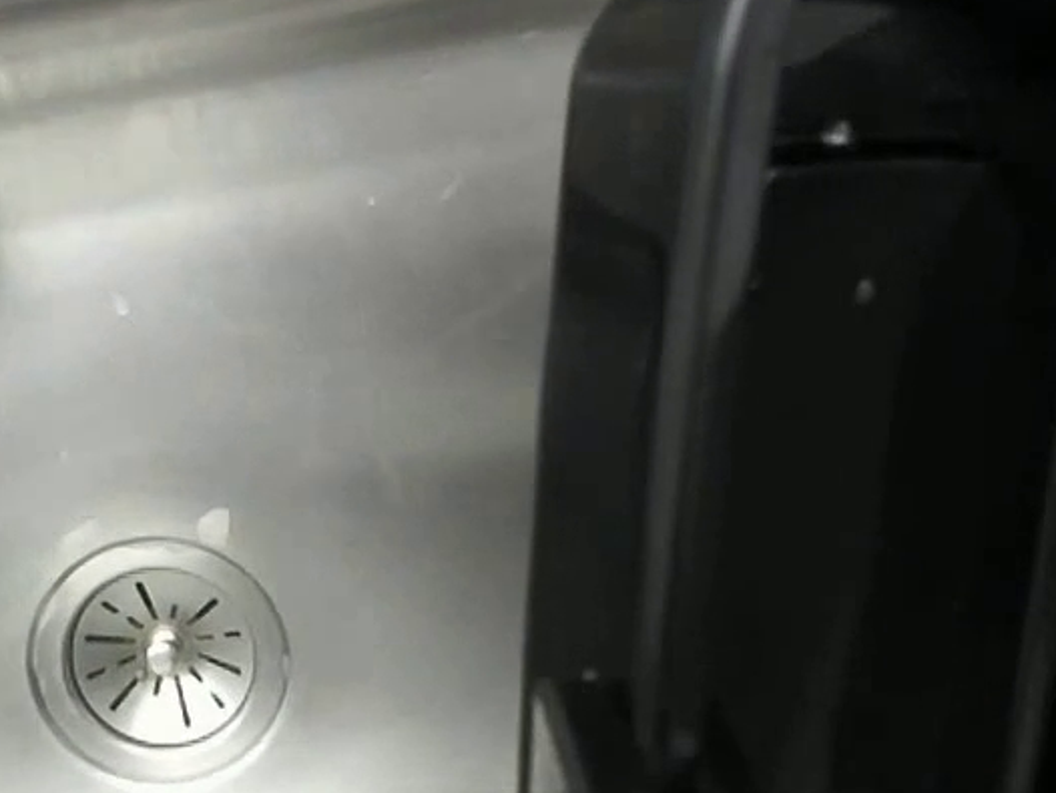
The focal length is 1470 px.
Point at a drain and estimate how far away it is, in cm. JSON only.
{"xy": [155, 663], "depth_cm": 66.1}
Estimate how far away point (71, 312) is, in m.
0.608
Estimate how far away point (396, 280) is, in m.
0.605
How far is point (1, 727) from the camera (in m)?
0.669
